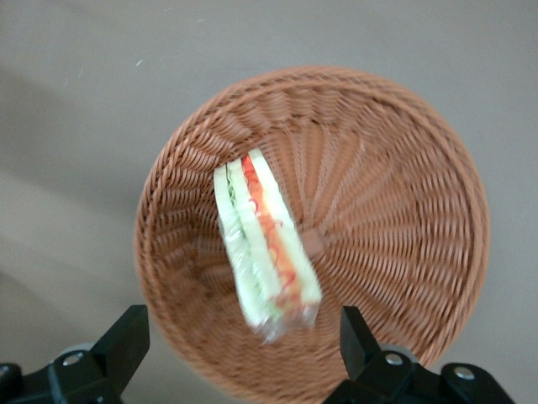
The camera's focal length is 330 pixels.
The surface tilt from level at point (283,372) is 53°.
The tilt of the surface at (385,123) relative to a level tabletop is 54°.
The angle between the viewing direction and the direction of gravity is 6°.
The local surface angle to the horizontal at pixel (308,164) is 5°.
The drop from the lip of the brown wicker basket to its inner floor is 4.2 cm.
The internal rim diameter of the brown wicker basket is 27.1 cm.
